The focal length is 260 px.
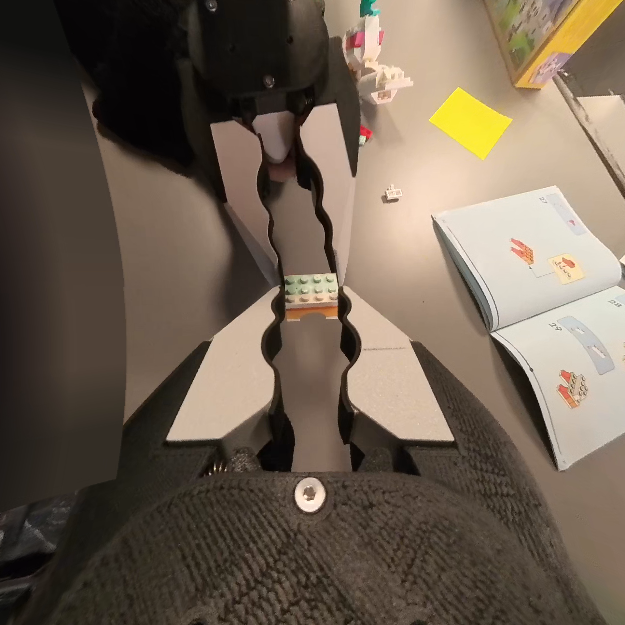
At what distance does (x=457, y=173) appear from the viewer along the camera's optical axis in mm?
286

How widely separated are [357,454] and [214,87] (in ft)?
0.802

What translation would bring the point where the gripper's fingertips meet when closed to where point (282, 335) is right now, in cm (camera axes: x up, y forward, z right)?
(-3.2, 5.7, -2.4)

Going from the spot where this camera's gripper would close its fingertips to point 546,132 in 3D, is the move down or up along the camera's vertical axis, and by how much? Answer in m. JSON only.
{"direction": "up", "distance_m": 0.211}

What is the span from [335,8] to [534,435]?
0.518 metres

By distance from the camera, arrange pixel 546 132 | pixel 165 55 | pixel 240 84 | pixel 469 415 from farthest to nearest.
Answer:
pixel 546 132 → pixel 165 55 → pixel 240 84 → pixel 469 415

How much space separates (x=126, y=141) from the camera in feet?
0.769

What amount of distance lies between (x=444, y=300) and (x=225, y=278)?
0.195m

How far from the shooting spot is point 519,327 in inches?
9.50

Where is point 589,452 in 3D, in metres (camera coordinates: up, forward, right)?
(-0.119, 0.221, 0.233)

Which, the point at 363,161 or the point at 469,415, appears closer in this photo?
the point at 469,415

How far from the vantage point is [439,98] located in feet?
1.028

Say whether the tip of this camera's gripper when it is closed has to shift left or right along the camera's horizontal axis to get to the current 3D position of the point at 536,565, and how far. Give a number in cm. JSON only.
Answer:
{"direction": "right", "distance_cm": 3.8}

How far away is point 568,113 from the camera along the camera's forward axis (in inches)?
13.53

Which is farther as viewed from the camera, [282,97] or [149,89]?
[149,89]

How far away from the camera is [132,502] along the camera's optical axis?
2.07 inches

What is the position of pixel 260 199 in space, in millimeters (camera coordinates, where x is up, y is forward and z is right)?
(65, 150, -30)

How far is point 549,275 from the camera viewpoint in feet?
0.823

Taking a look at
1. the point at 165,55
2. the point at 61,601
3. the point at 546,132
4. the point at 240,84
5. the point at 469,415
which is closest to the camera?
the point at 61,601

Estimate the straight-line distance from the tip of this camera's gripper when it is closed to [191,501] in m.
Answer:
0.117

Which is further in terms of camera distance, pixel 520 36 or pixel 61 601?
pixel 520 36

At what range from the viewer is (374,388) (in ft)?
0.251

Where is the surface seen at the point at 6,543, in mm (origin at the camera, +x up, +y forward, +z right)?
(-199, 226, -264)

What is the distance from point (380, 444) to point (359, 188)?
251mm

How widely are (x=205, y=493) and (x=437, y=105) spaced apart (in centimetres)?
41.6

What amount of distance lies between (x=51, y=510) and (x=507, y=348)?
421 millimetres

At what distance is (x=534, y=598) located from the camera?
38 millimetres
